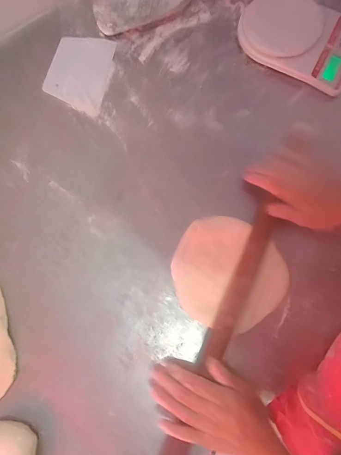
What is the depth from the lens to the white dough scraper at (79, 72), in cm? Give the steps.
Opposite edges: (103, 38), (79, 111)
Actual size across the view ≈ 14.0 cm
Size in the image = √((103 − 79)² + (111 − 38)²) = 77 px
Focal length ≈ 300 px
Distance = focal length × actual size ÷ size in the image = 300 × 14.0 ÷ 77 = 54.5 cm
